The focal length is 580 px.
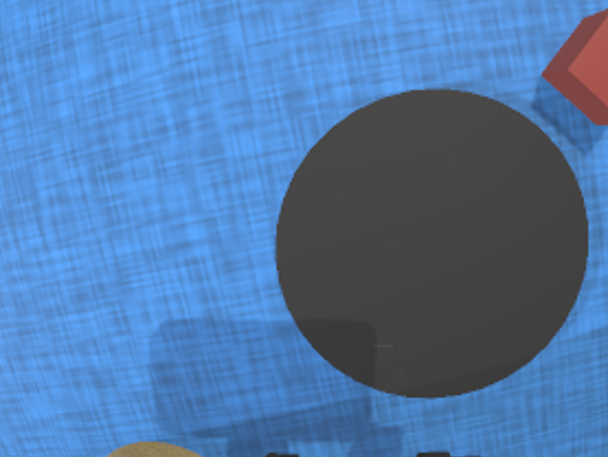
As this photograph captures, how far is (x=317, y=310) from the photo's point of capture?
0.185 metres

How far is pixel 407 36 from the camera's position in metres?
0.170

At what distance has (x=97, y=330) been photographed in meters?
0.198

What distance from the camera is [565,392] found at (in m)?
0.188

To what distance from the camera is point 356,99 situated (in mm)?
175

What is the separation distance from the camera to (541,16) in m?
0.165

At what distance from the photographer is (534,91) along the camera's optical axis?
0.556 feet

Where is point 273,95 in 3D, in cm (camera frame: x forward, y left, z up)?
(17.7, 1.0, 4.1)

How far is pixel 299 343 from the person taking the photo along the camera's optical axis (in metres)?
0.192
